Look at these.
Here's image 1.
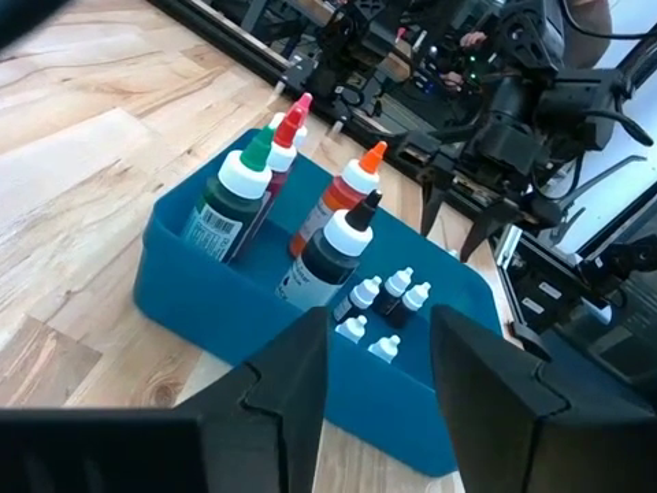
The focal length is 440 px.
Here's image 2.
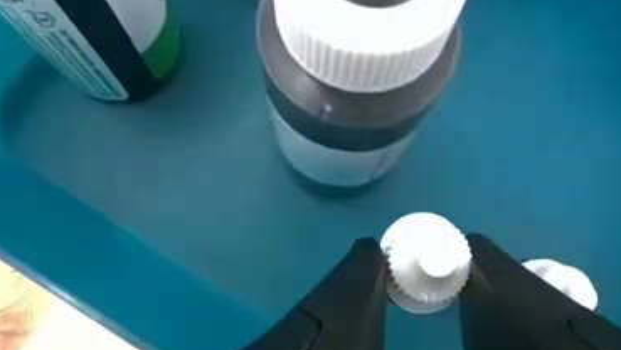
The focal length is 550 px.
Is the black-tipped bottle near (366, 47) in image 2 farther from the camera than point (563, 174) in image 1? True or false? false
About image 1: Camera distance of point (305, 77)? 73.4 centimetres
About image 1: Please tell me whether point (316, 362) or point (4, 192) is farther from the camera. point (4, 192)
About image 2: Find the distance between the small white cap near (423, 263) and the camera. 9.3 centimetres
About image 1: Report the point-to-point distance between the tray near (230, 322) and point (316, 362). 18.4 centimetres
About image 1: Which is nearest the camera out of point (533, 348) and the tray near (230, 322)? the tray near (230, 322)
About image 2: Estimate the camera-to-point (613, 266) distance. 16.4 centimetres
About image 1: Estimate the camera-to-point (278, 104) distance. 66.9 centimetres
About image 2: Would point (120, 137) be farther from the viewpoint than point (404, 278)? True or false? true
